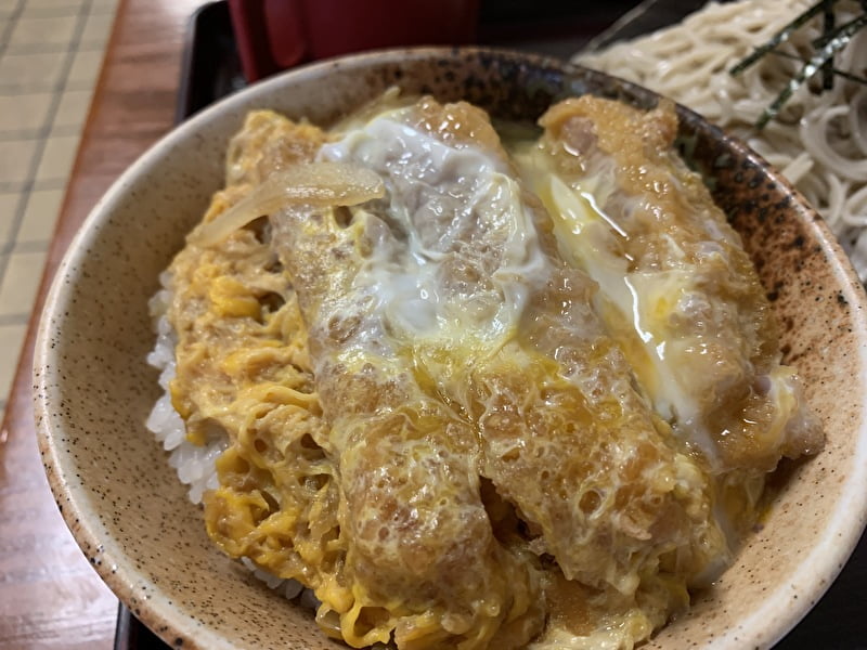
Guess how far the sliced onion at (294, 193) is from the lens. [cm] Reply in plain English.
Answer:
The camera is separated from the sliced onion at (294, 193) by 20.5 cm.
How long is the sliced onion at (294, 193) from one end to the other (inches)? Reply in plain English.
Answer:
The span of the sliced onion at (294, 193) along its longest direction is 1.5 in.
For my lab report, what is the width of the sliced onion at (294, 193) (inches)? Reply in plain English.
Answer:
To grasp the sliced onion at (294, 193), the gripper must open about 0.3 in.
